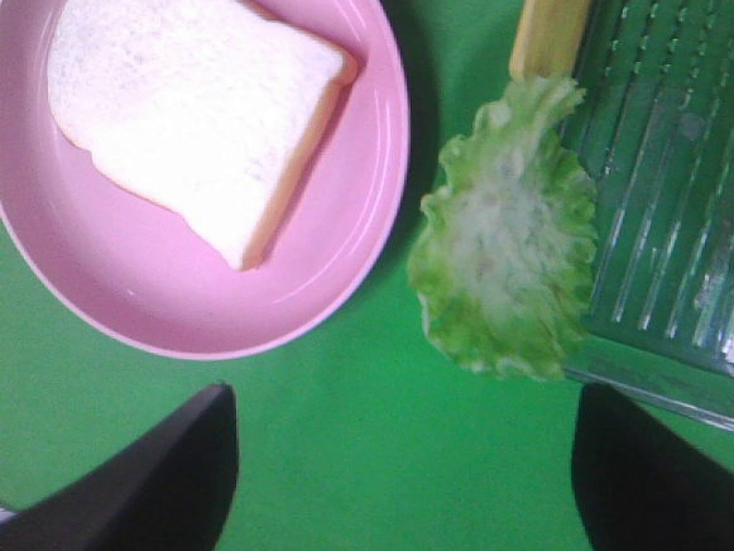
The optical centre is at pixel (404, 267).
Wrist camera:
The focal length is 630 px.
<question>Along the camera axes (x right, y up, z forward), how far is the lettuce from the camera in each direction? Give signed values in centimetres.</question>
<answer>(3.6, 0.6, 22.7)</answer>
